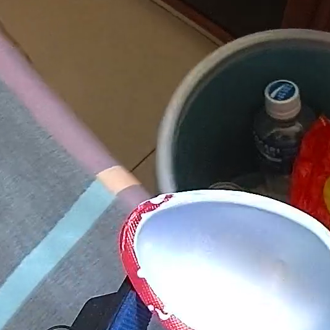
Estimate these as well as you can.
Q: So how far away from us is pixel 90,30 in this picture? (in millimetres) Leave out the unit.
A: 886
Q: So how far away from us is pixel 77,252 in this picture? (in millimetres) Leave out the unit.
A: 182
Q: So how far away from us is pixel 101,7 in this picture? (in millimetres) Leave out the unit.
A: 915
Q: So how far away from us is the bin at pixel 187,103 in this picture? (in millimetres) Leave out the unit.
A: 278
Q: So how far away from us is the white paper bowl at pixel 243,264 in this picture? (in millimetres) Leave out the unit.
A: 113
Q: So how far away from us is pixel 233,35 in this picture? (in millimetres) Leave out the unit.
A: 718
